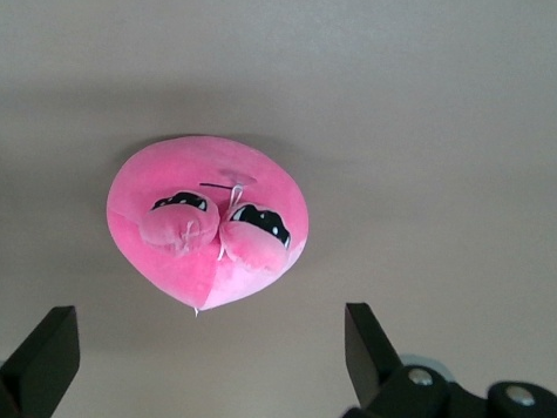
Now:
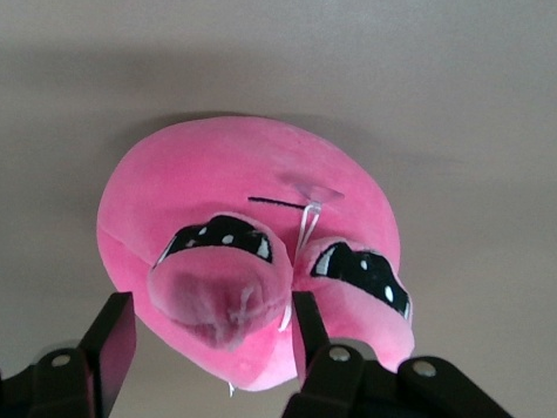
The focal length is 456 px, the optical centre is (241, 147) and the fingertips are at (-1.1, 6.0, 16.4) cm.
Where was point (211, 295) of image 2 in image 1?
[172, 227]
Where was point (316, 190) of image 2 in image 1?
[239, 177]
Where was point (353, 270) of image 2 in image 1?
[254, 218]
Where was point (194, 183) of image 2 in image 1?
[167, 176]
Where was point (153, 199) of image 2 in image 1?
[142, 187]
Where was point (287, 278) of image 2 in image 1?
[214, 220]
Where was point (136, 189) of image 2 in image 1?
[131, 182]
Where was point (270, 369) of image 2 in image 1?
[215, 287]
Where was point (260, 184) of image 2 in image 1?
[207, 176]
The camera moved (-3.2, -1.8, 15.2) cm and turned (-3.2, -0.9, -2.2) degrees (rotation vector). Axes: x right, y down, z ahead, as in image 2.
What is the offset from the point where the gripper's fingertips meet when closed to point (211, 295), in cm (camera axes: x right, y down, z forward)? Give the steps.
Same point in image 1: (172, 227)
Lens distortion: small
With the camera's turn undone = (172, 227) rotated by (3.2, 0.9, 2.2) degrees = (177, 198)
Disparity in y = 198 - 295 = -97 px
Pixels from centre = 198 - 147 = 51 px
Depth = (focal length · move down - pixels from centre · move ahead) / disparity = (456 · (-1.8) - 51 · 15.2) / (-97) = (-820.8 - 775.2) / (-97) = -1596 / (-97) = 16.5 cm
Right of the camera = (x - centre x) · depth / focal length = (211 - 241) · 16.5 / 456 = -1.1 cm
Down from the camera = (y - centre y) · depth / focal length = (295 - 147) · 16.5 / 456 = 5.4 cm
From the fingertips = (right, down, depth) - fingertips = (-1.1, 5.4, 16.5) - (-1.1, 6.0, 16.4) = (0.0, -0.6, 0.1) cm
Between the fingers? yes
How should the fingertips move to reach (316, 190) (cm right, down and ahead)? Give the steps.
Same point in image 1: (239, 177)
Lens distortion: small
With the camera's turn undone = (239, 177) rotated by (3.2, 0.9, 2.2) degrees = (246, 152)
Disparity in x = 246 - 316 = -70 px
Pixels from centre = 246 - 241 = 5 px
Depth = (focal length · move right - pixels from centre · move ahead) / disparity = (456 · (-3.2) - 5 · 15.2) / (-70) = (-1459.2 - 76) / (-70) = -1535.2 / (-70) = 21.9 cm
Right of the camera = (x - centre x) · depth / focal length = (316 - 241) · 21.9 / 456 = 3.6 cm
Down from the camera = (y - centre y) · depth / focal length = (190 - 147) · 21.9 / 456 = 2.1 cm
From the fingertips = (right, down, depth) - fingertips = (3.6, 2.1, 21.9) - (-1.1, 6.0, 16.4) = (4.7, -3.9, 5.5) cm
Between the fingers? no
